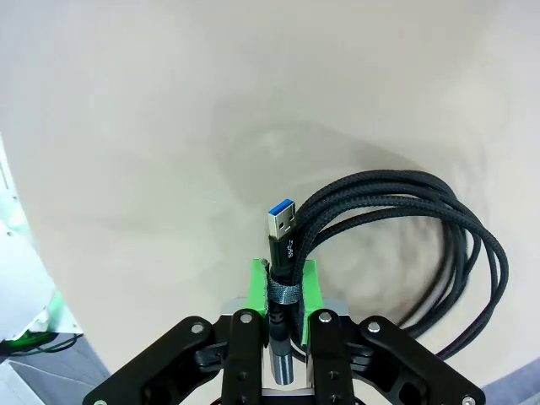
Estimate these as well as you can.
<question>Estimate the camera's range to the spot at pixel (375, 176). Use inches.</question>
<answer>roughly 5.6 inches</answer>
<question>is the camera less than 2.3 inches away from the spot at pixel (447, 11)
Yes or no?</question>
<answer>no</answer>
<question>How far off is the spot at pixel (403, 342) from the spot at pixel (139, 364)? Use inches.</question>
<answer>roughly 3.6 inches</answer>
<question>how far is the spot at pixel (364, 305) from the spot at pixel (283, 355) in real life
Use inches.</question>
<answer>roughly 2.9 inches</answer>
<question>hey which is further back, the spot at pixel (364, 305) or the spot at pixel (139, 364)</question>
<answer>the spot at pixel (364, 305)</answer>
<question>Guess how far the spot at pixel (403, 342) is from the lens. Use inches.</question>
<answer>roughly 3.7 inches</answer>
